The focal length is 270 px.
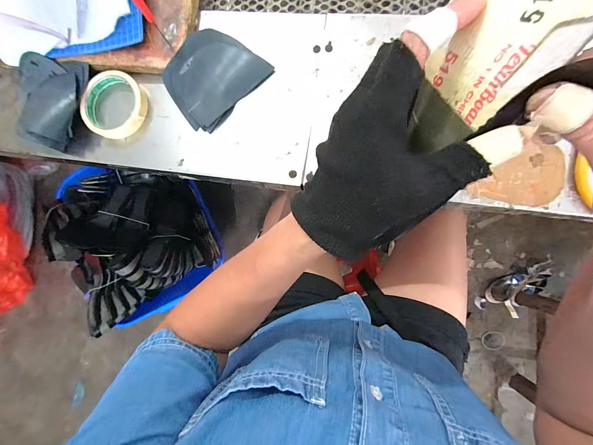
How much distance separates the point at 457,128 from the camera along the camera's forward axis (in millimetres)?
153

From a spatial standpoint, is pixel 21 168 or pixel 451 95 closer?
pixel 451 95

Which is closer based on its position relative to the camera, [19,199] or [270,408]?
[270,408]

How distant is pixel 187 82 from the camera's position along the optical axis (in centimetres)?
37.0

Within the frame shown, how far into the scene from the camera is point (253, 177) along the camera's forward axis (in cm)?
41.0

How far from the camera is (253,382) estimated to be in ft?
0.595

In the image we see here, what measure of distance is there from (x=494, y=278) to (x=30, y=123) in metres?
1.242

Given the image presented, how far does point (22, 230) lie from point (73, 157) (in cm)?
110.4

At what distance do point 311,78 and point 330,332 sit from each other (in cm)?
32.1

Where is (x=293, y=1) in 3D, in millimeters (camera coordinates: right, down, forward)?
(-5, -320, 396)

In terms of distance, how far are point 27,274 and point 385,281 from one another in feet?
5.000

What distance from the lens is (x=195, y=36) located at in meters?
0.379

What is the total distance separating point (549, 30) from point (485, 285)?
104.2 cm

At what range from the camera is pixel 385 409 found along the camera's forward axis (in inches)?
7.50

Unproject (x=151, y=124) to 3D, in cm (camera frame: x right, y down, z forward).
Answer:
(-20.7, -14.0, 39.2)

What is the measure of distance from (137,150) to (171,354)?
30.4 centimetres

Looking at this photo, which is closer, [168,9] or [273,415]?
[273,415]

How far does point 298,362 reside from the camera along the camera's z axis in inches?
8.34

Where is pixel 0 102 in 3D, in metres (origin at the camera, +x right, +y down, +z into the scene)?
(-0.464, -0.188, 0.429)

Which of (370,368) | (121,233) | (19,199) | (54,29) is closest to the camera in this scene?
(370,368)

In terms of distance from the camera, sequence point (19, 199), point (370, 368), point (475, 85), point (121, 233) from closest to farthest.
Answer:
1. point (475, 85)
2. point (370, 368)
3. point (121, 233)
4. point (19, 199)

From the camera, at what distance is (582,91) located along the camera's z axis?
114 mm

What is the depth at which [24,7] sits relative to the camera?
1.128 feet
